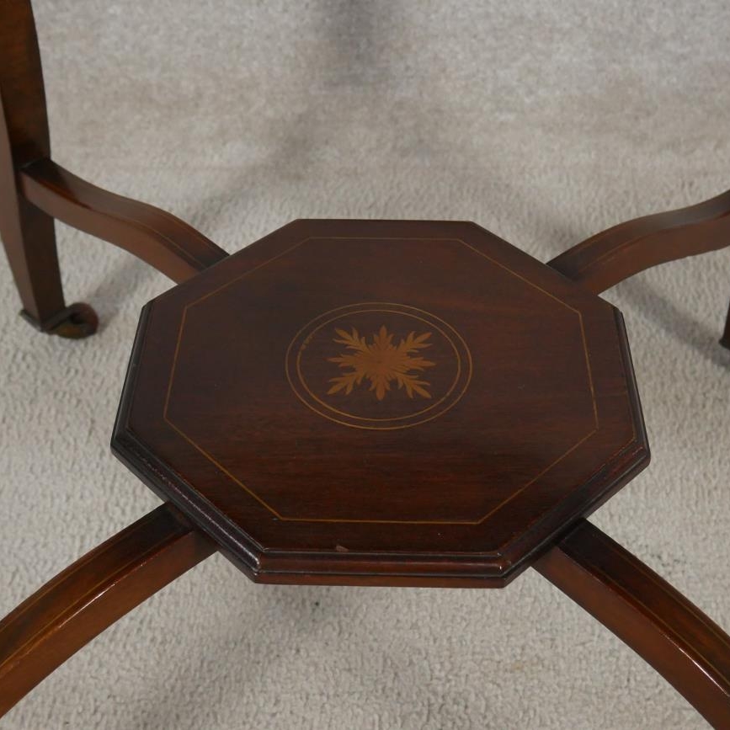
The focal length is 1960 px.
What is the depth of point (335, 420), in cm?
105.9
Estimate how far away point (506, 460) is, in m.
1.034
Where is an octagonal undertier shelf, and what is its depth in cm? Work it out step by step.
Location: (381, 406)
Endpoints: (124, 398), (639, 413)
Size in pixels = sqrt((639 - 124)^2 + (413 - 398)^2) = 515 px
Real size ≈ 28.0 cm
Distance = focal length * real size / size in pixels = 1960 * 28.0 / 515 = 106.6 cm
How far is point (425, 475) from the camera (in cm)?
102.6
